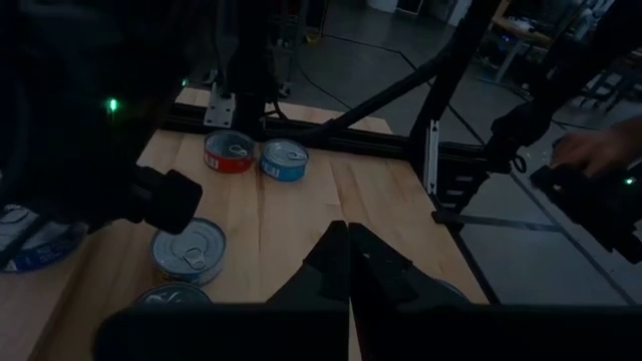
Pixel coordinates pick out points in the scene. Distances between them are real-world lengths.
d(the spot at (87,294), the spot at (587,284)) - 2.35 m
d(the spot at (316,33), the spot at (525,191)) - 2.87 m
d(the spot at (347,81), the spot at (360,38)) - 1.73 m
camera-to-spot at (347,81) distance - 3.27 m
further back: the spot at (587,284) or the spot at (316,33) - The spot at (316,33)
